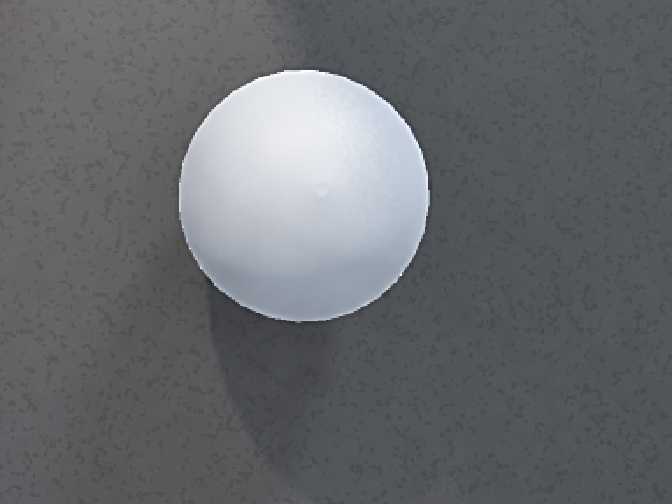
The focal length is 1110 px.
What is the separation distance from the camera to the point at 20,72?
0.269 meters

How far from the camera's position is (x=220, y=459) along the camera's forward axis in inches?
10.90

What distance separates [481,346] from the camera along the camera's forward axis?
0.945 feet

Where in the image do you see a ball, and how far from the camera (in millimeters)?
[304, 195], 224 millimeters

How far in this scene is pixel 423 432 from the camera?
0.937 feet

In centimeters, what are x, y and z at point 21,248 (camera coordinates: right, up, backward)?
(-7.8, 0.1, -26.9)

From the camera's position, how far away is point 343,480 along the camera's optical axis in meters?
0.282

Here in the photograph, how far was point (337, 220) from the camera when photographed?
22.5 centimetres

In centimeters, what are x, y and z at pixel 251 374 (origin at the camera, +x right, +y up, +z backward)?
(-2.1, -3.1, -27.8)

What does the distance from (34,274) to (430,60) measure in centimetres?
11.4

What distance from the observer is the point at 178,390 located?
10.83 inches

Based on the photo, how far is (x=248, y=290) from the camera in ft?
0.777
